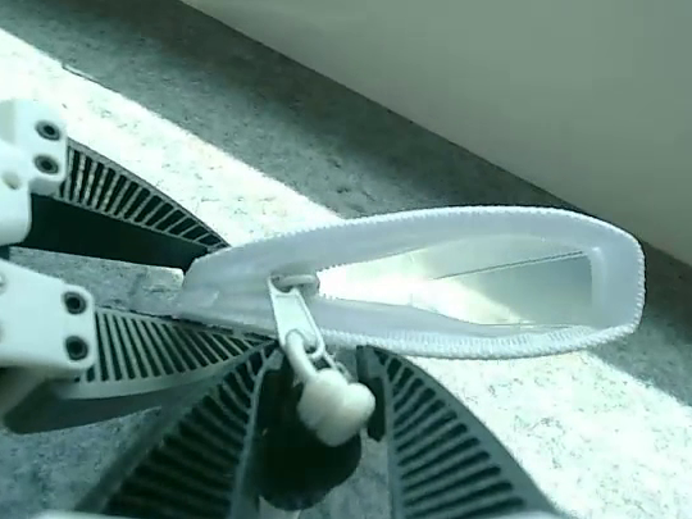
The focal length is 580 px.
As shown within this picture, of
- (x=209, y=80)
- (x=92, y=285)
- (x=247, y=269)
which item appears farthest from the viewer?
(x=209, y=80)

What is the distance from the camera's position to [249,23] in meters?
0.553

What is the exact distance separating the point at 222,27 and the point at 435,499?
561mm

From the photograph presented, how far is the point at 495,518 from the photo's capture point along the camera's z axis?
7.9 centimetres

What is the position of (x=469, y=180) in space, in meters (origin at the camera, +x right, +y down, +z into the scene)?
(0.108, -0.070, 0.502)

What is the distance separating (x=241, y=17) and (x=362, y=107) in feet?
0.484

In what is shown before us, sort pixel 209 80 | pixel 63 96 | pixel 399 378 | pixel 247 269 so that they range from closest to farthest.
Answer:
pixel 399 378, pixel 247 269, pixel 63 96, pixel 209 80

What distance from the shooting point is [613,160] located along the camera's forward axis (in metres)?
0.484

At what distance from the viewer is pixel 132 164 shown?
397mm

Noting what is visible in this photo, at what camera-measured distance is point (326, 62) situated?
0.541 meters

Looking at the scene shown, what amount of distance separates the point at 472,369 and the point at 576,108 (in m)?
0.249

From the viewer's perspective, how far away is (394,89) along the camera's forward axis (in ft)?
1.731

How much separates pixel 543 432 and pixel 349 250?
24.3 cm

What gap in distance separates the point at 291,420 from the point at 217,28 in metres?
0.519

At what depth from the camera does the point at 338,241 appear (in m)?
0.155

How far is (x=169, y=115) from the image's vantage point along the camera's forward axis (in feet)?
1.455

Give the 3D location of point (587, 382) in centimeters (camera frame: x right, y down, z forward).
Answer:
(15.9, 8.1, 37.9)

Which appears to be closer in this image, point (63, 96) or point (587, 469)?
point (587, 469)

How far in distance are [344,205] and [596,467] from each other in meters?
0.237

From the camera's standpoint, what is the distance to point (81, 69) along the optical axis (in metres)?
0.453

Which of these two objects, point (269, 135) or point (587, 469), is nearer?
point (587, 469)

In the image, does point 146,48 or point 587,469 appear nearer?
point 587,469

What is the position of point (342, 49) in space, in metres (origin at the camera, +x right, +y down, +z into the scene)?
(-0.003, -0.193, 0.526)
